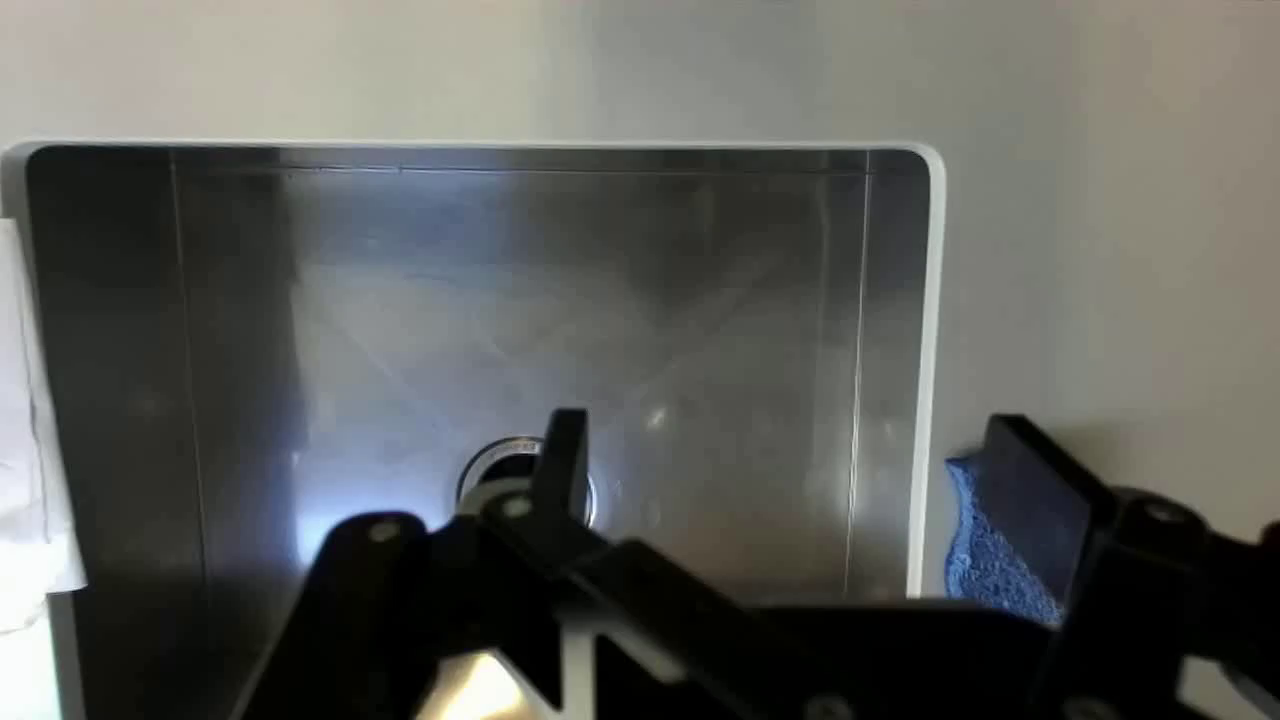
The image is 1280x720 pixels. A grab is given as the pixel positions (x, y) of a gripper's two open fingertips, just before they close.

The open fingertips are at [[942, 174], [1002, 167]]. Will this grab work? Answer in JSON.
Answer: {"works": false, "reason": "finger_hits_object"}

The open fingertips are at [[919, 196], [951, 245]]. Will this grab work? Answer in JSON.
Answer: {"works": false, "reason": "finger_hits_object"}

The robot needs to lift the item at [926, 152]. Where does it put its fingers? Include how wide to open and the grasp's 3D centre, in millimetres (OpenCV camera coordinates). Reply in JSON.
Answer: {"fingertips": [[906, 209], [963, 198]], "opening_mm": 34, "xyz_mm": [171, -94, 434]}

